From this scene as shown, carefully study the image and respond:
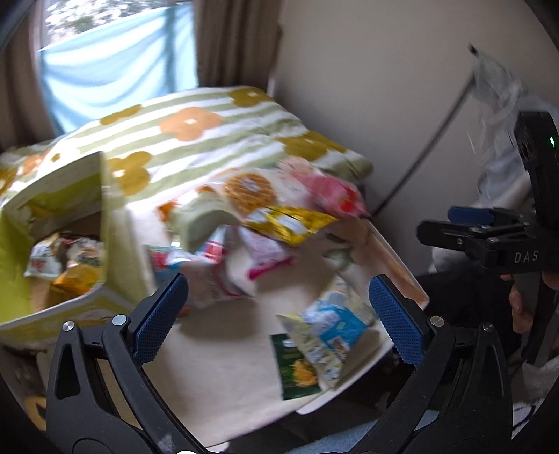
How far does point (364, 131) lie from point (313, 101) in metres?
0.36

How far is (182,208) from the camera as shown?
0.950ft

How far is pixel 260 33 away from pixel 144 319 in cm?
148.3

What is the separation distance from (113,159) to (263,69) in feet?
3.49

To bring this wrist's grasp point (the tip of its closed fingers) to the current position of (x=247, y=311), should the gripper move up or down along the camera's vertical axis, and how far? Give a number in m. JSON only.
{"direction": "down", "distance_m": 0.093}

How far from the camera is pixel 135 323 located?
0.06 metres

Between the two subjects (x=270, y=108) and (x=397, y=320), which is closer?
(x=397, y=320)

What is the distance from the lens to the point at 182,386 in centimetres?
18.2

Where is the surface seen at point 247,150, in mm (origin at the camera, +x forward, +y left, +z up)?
(760, 118, 238)

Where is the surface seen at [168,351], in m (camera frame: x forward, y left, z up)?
(0.207, 0.141, -0.174)

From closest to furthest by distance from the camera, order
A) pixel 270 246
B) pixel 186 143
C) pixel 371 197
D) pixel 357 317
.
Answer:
pixel 357 317 < pixel 270 246 < pixel 186 143 < pixel 371 197

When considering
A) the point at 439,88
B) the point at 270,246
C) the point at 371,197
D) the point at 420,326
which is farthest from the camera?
the point at 371,197

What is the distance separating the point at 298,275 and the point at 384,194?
67.6cm

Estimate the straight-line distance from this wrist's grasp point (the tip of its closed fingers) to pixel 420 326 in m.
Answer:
0.09

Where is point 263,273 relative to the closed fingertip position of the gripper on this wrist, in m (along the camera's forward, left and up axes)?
(0.163, 0.021, -0.046)

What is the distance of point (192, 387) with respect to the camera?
0.19 m

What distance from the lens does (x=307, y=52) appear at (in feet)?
2.96

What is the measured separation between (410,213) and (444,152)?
278 mm

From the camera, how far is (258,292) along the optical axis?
0.28 m

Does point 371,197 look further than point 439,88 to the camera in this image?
Yes

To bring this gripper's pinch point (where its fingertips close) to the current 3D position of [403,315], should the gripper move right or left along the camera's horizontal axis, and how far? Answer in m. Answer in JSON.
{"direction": "right", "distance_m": 0.051}

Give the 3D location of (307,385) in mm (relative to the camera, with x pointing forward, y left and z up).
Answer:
(206, -36, -213)

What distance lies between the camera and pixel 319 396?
198mm

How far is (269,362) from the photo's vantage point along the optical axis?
0.739 feet

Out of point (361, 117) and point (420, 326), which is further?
point (361, 117)

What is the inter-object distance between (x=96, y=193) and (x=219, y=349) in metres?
0.33

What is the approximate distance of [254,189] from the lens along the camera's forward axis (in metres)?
0.37
